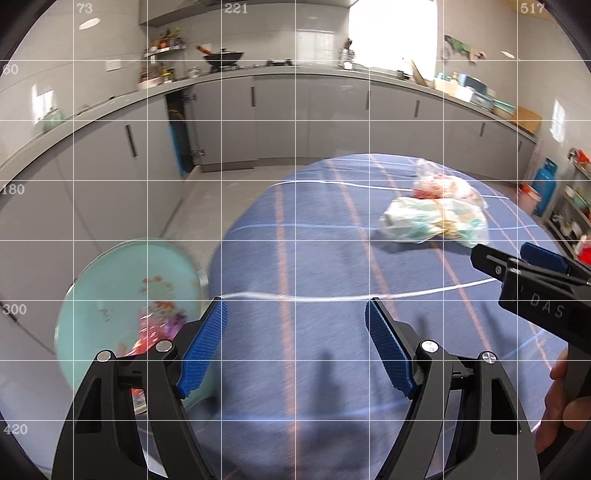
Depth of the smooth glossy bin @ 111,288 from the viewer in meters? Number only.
0.251

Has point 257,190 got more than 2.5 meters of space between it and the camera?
No

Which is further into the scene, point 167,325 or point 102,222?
point 102,222

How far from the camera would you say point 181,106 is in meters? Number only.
1.318

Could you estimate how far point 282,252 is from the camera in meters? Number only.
0.215

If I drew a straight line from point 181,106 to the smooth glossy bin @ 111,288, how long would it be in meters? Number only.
1.619

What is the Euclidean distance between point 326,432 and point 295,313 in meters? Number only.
0.091

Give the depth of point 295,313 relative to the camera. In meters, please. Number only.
0.166

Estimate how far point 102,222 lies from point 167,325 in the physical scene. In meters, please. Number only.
0.569

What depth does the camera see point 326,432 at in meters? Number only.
0.100

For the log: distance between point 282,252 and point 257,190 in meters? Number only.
1.361

